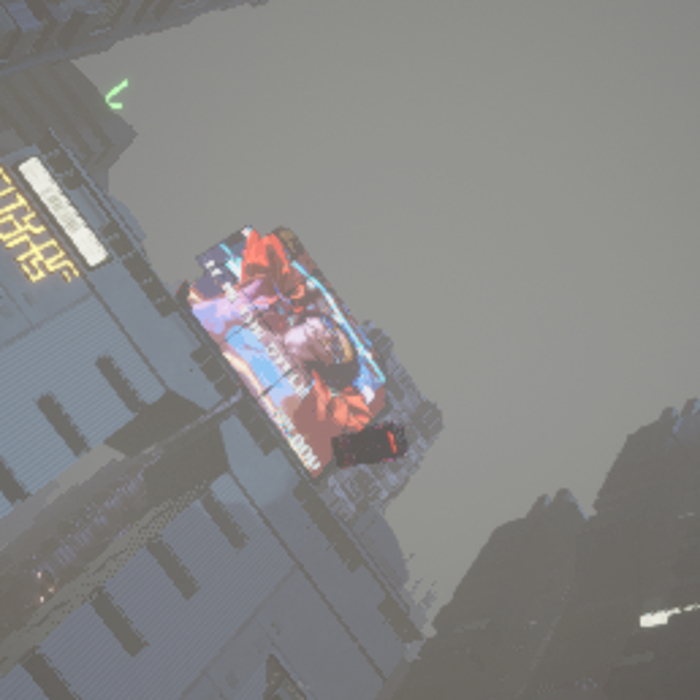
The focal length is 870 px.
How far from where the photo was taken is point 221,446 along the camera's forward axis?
6601 cm

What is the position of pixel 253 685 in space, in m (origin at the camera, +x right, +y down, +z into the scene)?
(-6.97, 23.77, 58.61)

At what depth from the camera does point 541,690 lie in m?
69.4

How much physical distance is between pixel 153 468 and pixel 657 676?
135 ft

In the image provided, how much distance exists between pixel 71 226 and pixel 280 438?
2307 centimetres

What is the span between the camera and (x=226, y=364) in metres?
68.9

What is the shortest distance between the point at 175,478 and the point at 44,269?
20.3 meters

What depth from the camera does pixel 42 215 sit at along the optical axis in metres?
63.0

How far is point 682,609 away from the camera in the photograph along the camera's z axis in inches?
2357

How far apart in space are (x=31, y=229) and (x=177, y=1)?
1139 inches

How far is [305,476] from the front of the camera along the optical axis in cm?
6958

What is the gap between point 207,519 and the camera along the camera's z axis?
61.8 meters

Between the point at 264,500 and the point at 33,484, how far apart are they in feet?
62.3

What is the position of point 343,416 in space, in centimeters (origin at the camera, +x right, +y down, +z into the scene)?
(-109, 616, 7616)

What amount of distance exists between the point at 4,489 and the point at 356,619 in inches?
1183

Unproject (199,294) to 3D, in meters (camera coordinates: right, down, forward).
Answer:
(-12.65, -4.22, 70.36)

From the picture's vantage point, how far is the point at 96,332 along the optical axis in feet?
203

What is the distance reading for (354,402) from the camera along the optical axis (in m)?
77.8
